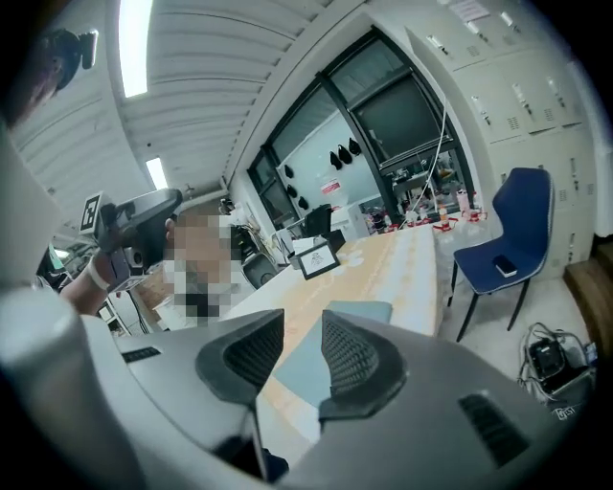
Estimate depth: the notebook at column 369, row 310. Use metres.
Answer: roughly 0.259 m
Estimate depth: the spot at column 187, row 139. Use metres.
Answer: roughly 1.668 m
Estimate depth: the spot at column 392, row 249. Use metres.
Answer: roughly 0.477 m
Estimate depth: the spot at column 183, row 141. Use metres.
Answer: roughly 1.647 m
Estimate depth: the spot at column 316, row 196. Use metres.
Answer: roughly 2.422 m
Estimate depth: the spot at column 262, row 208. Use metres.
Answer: roughly 3.573 m
